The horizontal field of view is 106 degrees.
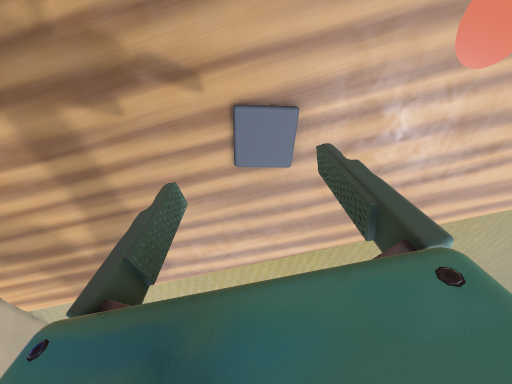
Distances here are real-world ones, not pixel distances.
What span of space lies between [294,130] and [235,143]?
0.088 meters

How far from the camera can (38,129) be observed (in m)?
0.269

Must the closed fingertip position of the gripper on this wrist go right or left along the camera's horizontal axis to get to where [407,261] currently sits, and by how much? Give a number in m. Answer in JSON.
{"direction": "right", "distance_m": 0.040}

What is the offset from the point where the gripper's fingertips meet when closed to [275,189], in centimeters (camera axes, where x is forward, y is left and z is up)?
(19.8, -4.1, -0.7)

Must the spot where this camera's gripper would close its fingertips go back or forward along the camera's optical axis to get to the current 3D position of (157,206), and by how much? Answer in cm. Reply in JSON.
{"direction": "back", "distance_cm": 2.6}

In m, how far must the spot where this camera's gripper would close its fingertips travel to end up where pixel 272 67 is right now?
0.178

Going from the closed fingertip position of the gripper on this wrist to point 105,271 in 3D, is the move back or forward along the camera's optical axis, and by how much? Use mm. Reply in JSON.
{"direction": "back", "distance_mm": 64}

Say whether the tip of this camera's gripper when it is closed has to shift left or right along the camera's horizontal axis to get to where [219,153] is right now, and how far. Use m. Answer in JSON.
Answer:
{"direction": "left", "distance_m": 0.050}

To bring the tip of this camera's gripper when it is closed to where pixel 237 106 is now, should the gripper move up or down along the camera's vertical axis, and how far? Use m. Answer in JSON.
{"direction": "up", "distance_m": 0.103}

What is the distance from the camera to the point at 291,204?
0.364 metres

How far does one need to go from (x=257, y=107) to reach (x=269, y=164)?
0.282 feet

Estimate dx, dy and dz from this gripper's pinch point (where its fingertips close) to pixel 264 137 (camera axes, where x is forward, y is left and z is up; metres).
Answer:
(0.136, -0.019, 0.068)

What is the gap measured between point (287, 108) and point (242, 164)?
0.339 ft

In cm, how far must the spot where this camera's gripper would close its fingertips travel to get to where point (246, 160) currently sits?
15.9

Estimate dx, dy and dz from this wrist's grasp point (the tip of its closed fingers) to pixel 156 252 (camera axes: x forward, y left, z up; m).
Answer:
(-0.040, 0.048, -0.044)

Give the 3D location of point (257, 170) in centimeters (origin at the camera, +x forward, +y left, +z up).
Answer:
(32.1, -0.2, 3.6)

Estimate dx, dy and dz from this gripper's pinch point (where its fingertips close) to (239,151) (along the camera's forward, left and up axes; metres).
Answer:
(0.146, 0.018, 0.050)

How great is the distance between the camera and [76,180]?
0.314 meters

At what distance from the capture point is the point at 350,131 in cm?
29.4

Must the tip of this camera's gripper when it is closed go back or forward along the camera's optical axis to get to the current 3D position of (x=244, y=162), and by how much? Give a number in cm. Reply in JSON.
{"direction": "forward", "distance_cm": 15.6}
